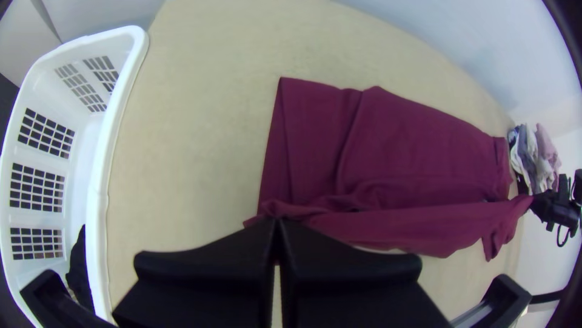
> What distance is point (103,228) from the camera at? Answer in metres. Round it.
around 0.16 m
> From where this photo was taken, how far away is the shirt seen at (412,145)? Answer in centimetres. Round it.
around 23 cm
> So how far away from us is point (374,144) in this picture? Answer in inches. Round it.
around 9 in
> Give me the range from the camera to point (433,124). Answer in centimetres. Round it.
around 25 cm
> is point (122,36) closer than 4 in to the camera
no
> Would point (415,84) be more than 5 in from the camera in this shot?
yes
